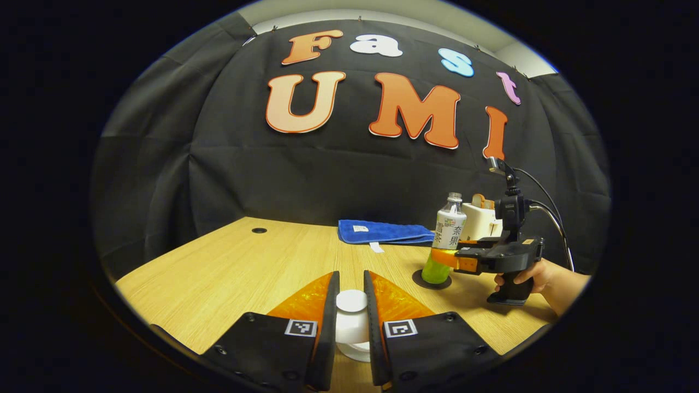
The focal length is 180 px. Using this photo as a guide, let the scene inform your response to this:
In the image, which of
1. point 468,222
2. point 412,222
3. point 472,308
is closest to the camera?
point 472,308

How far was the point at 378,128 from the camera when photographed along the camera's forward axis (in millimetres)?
587

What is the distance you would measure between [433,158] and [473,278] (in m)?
0.487

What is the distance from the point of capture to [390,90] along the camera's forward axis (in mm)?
539

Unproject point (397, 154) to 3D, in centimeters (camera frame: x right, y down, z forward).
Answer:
(17.6, -18.9, 60.7)

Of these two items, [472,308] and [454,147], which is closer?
[472,308]

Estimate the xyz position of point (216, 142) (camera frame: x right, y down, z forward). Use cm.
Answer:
(-54.9, -26.8, 53.0)

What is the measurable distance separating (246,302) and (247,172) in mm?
567

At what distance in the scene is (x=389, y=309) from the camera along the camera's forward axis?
0.279 ft

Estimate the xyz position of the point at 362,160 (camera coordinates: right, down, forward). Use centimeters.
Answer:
(4.9, -16.5, 62.4)

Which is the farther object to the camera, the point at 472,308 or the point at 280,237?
the point at 280,237

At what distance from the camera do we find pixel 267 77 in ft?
1.681

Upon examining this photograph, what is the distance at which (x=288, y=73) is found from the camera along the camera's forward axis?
1.701 feet

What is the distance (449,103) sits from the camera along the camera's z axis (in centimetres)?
51.8

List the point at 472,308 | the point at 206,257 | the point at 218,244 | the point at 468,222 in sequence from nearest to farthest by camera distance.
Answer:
the point at 472,308 → the point at 206,257 → the point at 218,244 → the point at 468,222

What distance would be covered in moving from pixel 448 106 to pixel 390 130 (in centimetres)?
29.1

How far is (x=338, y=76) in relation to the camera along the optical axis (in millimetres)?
527

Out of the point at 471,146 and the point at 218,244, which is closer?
the point at 218,244

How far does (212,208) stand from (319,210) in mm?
491

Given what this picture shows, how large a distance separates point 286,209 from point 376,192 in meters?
0.366

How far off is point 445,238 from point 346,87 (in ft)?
2.174

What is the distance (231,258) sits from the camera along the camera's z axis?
33.7 centimetres

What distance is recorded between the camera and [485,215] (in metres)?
0.441
